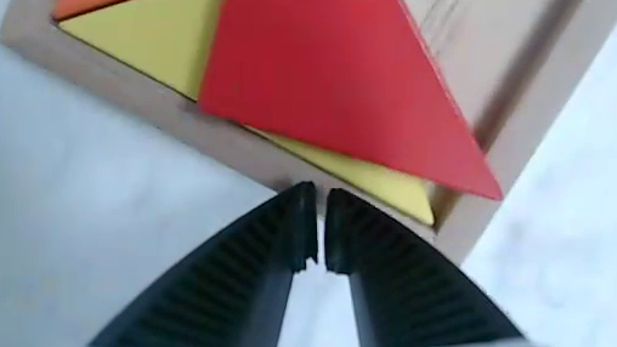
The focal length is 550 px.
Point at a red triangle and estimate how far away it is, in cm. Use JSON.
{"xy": [320, 62], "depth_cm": 12.3}
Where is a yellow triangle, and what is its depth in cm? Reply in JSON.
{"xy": [159, 32], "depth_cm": 12.9}
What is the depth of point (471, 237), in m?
0.13
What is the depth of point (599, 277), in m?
0.14
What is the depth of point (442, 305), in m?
0.09
